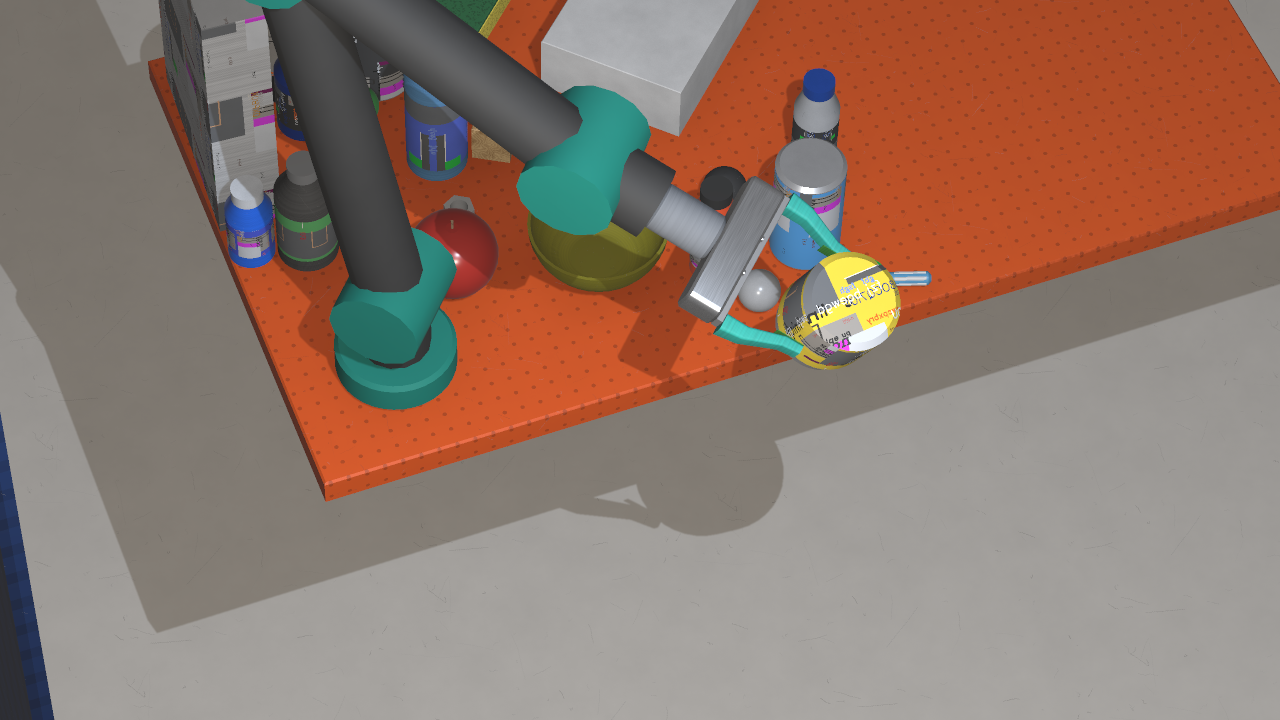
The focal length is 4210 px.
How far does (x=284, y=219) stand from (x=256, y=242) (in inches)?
1.67

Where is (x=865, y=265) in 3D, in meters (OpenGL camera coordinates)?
(0.187, 0.079, -3.495)

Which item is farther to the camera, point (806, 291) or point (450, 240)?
point (450, 240)

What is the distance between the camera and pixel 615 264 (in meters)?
3.90

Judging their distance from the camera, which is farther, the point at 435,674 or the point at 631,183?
the point at 435,674

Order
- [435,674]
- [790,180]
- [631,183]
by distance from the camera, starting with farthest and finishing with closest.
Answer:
[435,674]
[790,180]
[631,183]

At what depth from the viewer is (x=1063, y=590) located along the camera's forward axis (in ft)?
15.25

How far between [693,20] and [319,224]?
16.76 inches

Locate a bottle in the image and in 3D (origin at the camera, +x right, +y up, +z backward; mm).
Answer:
(302, 217), at (-307, 130, -3829)

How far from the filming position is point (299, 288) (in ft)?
12.74

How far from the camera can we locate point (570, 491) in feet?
15.46

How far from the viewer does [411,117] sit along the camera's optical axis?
12.793 feet

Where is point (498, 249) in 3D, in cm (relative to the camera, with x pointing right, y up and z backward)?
(-13.2, 10.3, -391.5)

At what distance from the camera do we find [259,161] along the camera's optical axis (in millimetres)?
3856

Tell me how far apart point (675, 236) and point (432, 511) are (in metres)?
1.25

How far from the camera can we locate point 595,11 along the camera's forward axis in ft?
13.13

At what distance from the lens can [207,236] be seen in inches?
193.30

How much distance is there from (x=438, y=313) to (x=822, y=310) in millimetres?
483
